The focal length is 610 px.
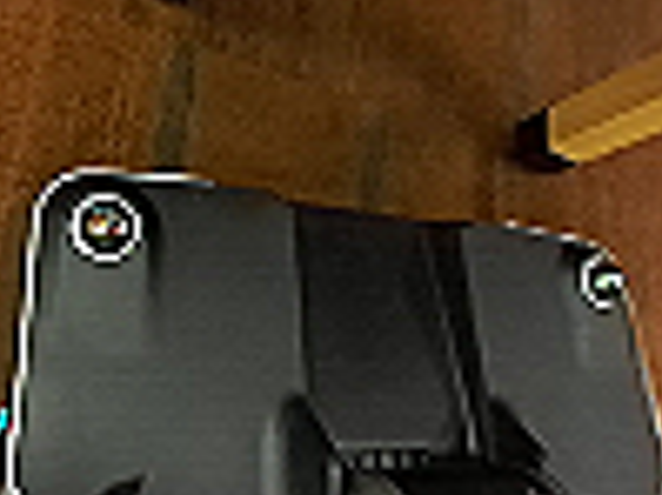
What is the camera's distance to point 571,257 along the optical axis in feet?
2.35

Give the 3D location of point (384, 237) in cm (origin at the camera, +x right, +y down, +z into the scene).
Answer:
(5.4, -1.1, 65.5)

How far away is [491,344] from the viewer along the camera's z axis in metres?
0.62

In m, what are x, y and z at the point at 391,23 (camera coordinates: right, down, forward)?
(0.099, -0.385, 1.069)

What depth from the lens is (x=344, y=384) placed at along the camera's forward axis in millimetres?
557

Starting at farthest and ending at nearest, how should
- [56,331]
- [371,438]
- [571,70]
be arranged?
[571,70], [371,438], [56,331]

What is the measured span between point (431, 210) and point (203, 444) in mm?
663

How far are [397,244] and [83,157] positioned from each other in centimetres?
41.5

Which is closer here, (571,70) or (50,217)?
(50,217)

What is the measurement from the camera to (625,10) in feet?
4.60

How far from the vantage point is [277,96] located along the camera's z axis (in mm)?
920

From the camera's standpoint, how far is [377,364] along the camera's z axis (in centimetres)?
58.0

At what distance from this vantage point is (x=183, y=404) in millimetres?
459

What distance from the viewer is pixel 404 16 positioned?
1088 millimetres

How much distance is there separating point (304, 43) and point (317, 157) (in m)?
0.19

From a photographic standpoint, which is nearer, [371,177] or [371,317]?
[371,317]

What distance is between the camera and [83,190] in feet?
1.53

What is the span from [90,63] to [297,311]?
493 mm

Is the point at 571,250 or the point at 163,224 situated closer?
the point at 163,224

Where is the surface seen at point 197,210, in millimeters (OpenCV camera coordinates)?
(-115, -32, 511)

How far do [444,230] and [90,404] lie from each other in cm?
40.4

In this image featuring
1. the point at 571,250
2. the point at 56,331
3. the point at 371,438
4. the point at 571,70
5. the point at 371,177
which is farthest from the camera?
the point at 571,70

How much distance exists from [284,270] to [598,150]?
29.80 inches
